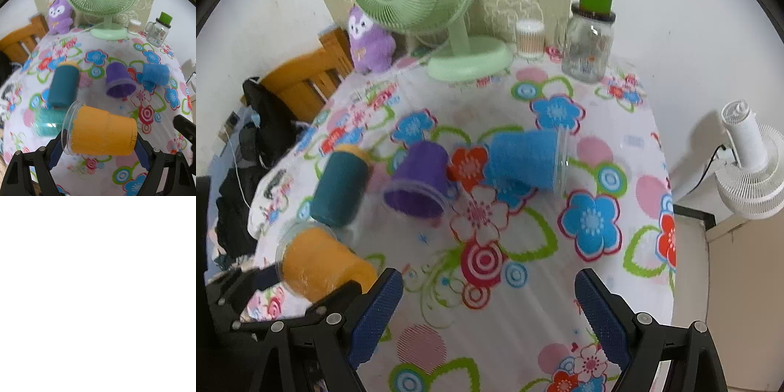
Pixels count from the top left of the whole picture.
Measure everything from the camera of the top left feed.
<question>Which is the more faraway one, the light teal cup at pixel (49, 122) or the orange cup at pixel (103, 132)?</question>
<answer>light teal cup</answer>
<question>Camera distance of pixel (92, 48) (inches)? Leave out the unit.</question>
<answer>12.0</answer>
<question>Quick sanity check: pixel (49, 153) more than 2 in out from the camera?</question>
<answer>Yes</answer>
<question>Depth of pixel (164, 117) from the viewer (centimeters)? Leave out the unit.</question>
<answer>21.2</answer>
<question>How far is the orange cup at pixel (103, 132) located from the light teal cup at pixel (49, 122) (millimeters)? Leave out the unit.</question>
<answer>118</answer>
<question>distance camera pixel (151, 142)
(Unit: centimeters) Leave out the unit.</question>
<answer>19.0</answer>
